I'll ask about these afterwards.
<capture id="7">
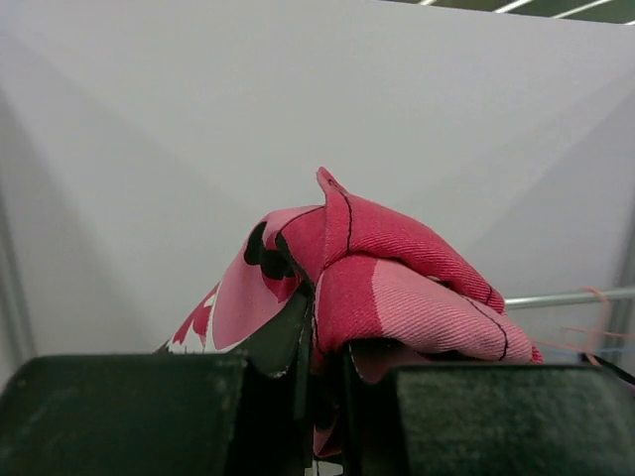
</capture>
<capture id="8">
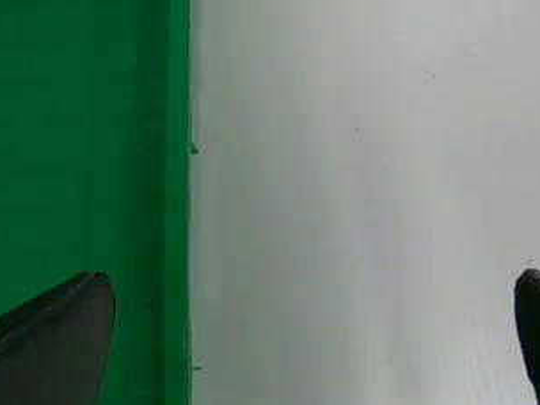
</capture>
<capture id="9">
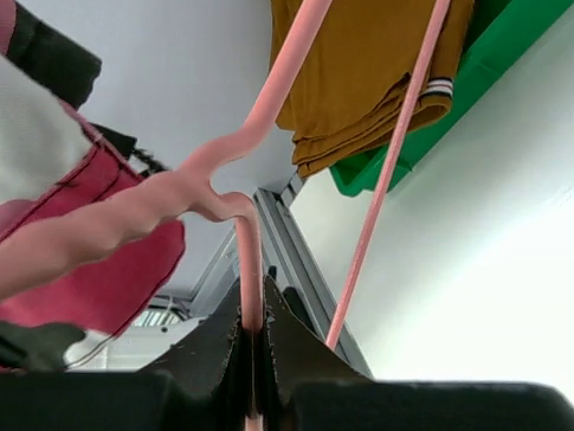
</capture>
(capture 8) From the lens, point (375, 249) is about 39 cm away.
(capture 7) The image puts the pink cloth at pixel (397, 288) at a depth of 9 cm.
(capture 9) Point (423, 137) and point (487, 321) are 19 cm apart.
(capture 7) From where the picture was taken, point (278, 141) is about 57 cm away.
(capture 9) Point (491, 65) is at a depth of 43 cm.
